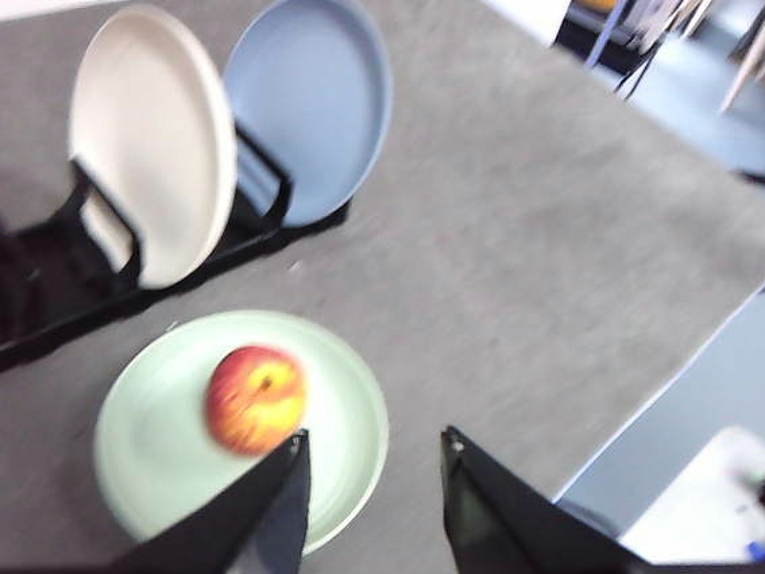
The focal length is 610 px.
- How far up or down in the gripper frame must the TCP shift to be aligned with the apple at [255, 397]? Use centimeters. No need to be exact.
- The TCP, moving up or down in the end effector's frame to center on the apple at [255, 397], needs to go 12 centimeters down.
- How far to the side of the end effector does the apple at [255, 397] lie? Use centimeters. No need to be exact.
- 8 centimeters left to line up with the apple at [255, 397].
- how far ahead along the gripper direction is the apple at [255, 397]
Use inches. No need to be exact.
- 10 inches forward.
